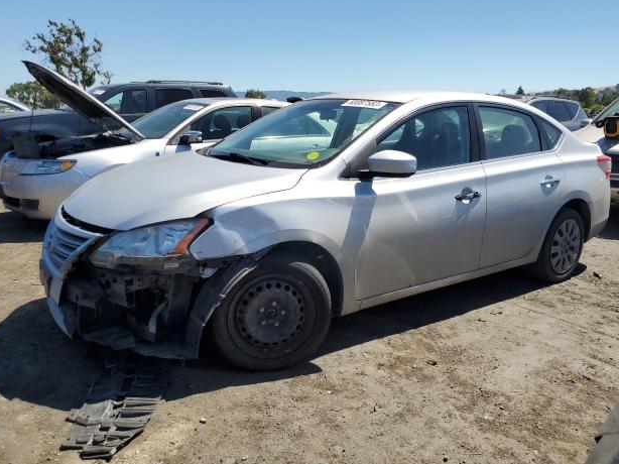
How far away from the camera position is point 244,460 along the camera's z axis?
261 centimetres

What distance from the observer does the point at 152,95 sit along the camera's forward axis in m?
9.81

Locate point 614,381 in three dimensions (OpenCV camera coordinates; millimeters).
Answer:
(1929, 947, 3477)

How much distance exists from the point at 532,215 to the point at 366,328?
172 centimetres

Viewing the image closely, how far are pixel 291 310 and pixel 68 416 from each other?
134 centimetres

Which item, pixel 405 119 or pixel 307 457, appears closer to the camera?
pixel 307 457

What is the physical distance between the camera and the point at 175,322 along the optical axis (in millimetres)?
3216

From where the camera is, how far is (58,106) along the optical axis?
32.1ft

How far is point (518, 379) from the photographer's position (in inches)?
136

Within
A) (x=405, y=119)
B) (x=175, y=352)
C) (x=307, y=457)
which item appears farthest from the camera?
(x=405, y=119)

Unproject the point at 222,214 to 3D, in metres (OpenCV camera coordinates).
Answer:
(-0.49, -0.10, 3.12)

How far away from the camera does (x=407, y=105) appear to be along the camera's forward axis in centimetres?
398

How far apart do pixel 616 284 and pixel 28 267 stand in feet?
18.4

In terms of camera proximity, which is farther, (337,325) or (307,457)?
(337,325)

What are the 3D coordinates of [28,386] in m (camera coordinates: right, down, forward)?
(-1.61, 0.89, 3.16)

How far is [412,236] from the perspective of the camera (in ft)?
12.4

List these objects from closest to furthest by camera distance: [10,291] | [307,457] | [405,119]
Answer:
[307,457] < [405,119] < [10,291]

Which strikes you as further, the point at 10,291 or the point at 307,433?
the point at 10,291

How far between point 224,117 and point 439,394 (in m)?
4.97

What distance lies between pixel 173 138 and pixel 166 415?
4.28 m

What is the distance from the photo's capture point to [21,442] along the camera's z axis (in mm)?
2676

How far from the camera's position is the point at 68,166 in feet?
20.5

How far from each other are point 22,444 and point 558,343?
136 inches
